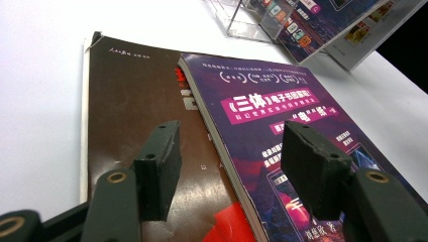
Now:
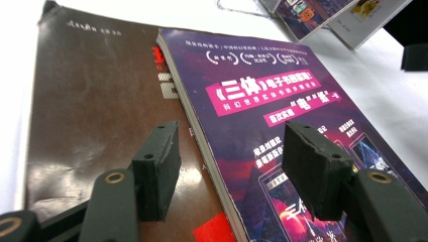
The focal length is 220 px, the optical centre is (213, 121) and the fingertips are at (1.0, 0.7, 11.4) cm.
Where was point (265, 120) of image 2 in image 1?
[271, 129]
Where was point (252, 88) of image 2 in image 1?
[259, 102]
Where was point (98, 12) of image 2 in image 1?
[132, 40]
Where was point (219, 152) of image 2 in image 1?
[234, 153]
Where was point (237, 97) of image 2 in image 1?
[247, 109]
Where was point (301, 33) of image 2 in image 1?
[300, 57]
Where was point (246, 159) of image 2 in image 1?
[256, 160]
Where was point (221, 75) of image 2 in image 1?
[233, 91]
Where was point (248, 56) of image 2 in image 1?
[255, 76]
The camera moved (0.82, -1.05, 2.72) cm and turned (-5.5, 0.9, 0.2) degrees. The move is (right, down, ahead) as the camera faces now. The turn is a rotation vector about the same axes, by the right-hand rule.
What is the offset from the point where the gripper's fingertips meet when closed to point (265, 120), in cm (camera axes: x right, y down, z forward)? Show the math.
Same point in image 1: (271, 129)
Lens distortion: small
With the camera's turn undone = (271, 129) rotated by (5.5, -0.9, -0.2) degrees = (267, 108)
Disparity in y = 108 - 120 = -12 px
Pixels from centre = 108 - 121 = -13 px
Depth = (focal length · move down - pixels from centre · move ahead) / disparity = (220 · (-1.05) - (-13) · 2.72) / (-12) = (-231 - (-35.36)) / (-12) = -195.64 / (-12) = 16.3 cm
Right of the camera = (x - centre x) · depth / focal length = (265 - 213) · 16.3 / 220 = 3.9 cm
Down from the camera = (y - centre y) · depth / focal length = (120 - 121) · 16.3 / 220 = -0.1 cm
From the fingertips = (right, down, depth) - fingertips = (3.9, -0.1, 16.3) - (1.0, 0.7, 11.4) = (2.9, -0.8, 4.9) cm
Between the fingers? no
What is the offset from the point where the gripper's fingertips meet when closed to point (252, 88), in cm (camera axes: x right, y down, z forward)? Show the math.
Same point in image 1: (259, 102)
Lens distortion: small
With the camera's turn undone = (259, 102) rotated by (5.5, -0.9, -0.2) degrees = (256, 80)
Disparity in y = 80 - 88 = -8 px, too small to triangulate
Depth by eye ≈ 16.9 cm
Right of the camera = (x - centre x) · depth / focal length = (252 - 213) · 16.9 / 220 = 3.0 cm
Down from the camera = (y - centre y) · depth / focal length = (88 - 121) · 16.9 / 220 = -2.5 cm
From the fingertips = (right, down, depth) - fingertips = (3.0, -2.5, 16.9) - (1.0, 0.7, 11.4) = (2.0, -3.2, 5.5) cm
Between the fingers? no
